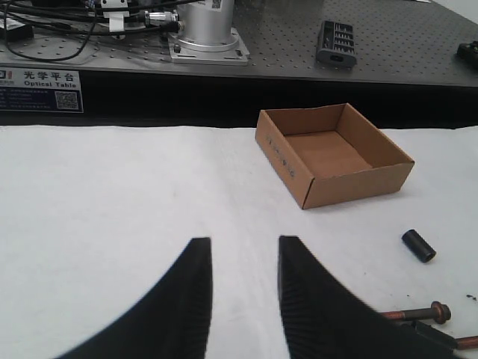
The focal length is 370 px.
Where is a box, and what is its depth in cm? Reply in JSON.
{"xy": [358, 187], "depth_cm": 45.0}
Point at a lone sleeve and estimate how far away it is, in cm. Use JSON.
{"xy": [418, 245], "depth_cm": 40.5}
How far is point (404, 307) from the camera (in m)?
0.358
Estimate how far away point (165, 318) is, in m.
0.073
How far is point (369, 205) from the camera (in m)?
0.464
